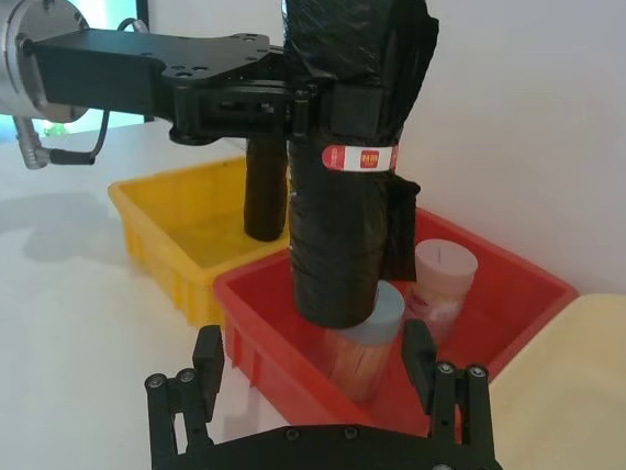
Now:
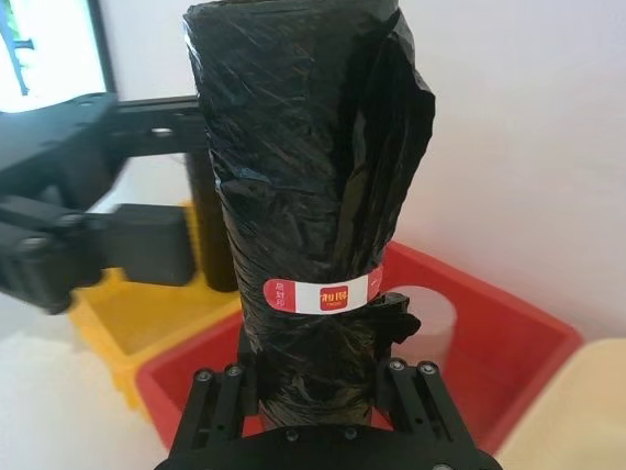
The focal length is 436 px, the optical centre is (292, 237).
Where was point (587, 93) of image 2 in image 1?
[603, 91]
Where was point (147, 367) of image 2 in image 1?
[222, 277]
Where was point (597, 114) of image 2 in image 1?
[610, 109]
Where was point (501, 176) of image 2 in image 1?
[520, 157]
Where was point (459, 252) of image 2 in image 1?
[474, 222]
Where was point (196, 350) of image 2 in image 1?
[259, 271]
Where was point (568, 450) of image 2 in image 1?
[555, 383]
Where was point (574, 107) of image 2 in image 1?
[592, 101]
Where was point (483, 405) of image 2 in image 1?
[488, 346]
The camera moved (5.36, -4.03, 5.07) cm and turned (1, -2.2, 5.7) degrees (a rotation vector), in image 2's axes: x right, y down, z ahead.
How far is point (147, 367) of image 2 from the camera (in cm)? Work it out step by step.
In image 1: (222, 277)
Lens distortion: small
With the camera's turn undone = (222, 277) rotated by (-1, 2.2, -5.7) degrees = (244, 290)
Parallax in x = 244 − 147 = 97 px
Pixels from centre = 244 − 292 = -48 px
Depth = (focal length × move right − pixels from centre × move ahead) ÷ parallax = (436 × 5.36 − (-48) × 5.07) ÷ 97 = (2336.96 − (-243.36)) ÷ 97 = 2580.32 ÷ 97 = 26.6 cm
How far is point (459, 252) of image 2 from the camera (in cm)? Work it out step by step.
In image 1: (474, 222)
Lens distortion: small
With the camera's turn undone = (474, 222) rotated by (-1, 2.2, -5.7) degrees = (492, 210)
Parallax in y = 210 − 252 = -42 px
Pixels from centre = 210 − 237 = -27 px
Depth = (focal length × move down − pixels from centre × move ahead) ÷ parallax = (436 × (-4.03) − (-27) × 5.07) ÷ (-42) = (-1757.08 − (-136.89)) ÷ (-42) = -1620.19 ÷ (-42) = 38.6 cm
